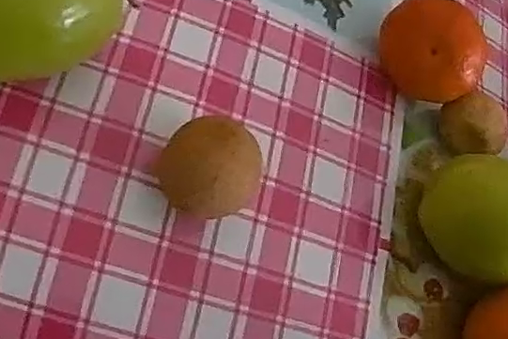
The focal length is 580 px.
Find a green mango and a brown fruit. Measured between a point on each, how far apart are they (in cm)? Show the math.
Green mango: pixel (25, 2), depth ≈ 11.8 cm
Brown fruit: pixel (208, 171), depth ≈ 13.6 cm
Gap in the image plane ≈ 5.5 cm
Depth gap = 13.6 - 11.8 = 1.8 cm
Total distance = √(gap in the image plane² + depth gap²) = √(5.5² + 1.8²) = 5.8 cm
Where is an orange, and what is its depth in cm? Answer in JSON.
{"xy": [433, 48], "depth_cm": 16.3}
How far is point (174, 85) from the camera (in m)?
0.159
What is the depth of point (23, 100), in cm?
14.5
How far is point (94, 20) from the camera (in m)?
0.127
